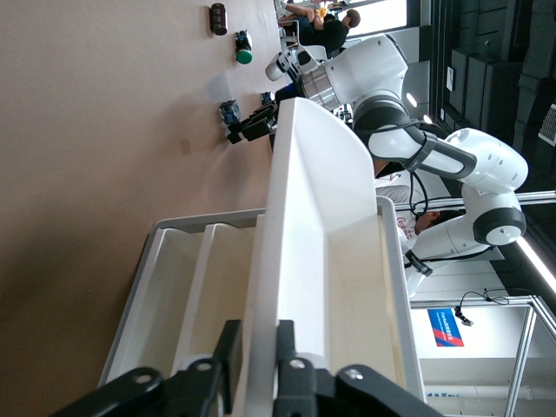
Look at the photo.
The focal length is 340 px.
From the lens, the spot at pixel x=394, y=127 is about 20.9 in away.
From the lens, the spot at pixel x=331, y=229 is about 14.9 in away.
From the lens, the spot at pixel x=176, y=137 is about 19.8 in away.
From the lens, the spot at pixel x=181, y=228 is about 16.3 in away.
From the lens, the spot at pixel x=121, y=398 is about 3.9 in away.
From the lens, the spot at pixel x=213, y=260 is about 14.7 in away.
